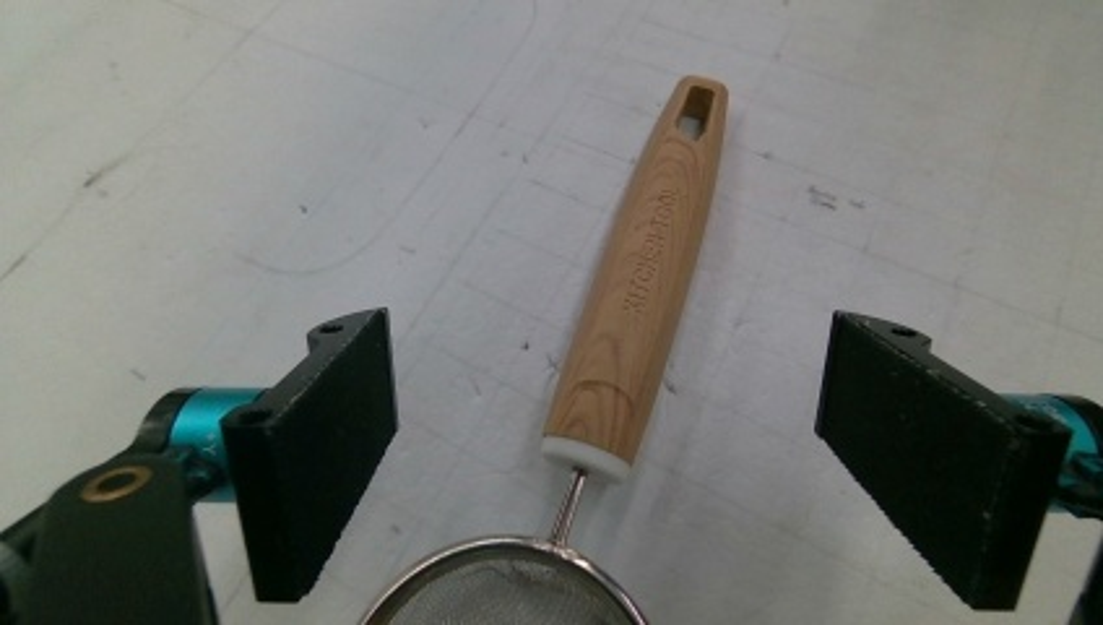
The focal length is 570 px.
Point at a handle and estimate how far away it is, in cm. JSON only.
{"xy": [615, 365], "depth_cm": 12.7}
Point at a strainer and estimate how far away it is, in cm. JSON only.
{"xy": [500, 579], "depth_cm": 12.9}
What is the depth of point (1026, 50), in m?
0.181
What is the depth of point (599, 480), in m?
0.136
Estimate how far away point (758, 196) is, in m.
0.166
